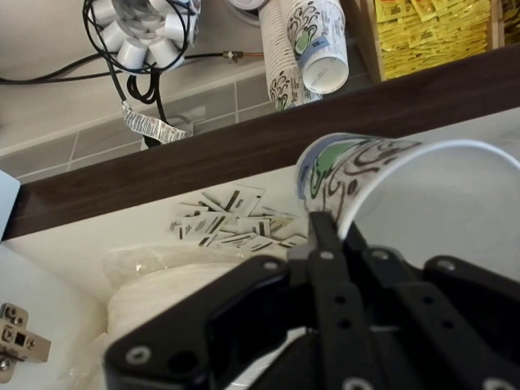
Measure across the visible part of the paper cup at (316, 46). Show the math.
Actual size ≈ 6.9 cm
Edge pixels: (294, 49), (346, 44)
Size in pixels = √((346 − 294)² + (49 − 44)²) = 52 px
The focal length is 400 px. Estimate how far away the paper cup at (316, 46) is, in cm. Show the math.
Depth = focal length × actual size / size in pixels = 400 × 6.9 / 52 = 53.1 cm
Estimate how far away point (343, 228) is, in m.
0.150
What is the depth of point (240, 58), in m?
0.796
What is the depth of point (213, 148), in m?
0.306
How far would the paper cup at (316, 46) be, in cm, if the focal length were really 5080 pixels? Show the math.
Depth = focal length × actual size / size in pixels = 5080 × 6.9 / 52 = 674.1 cm
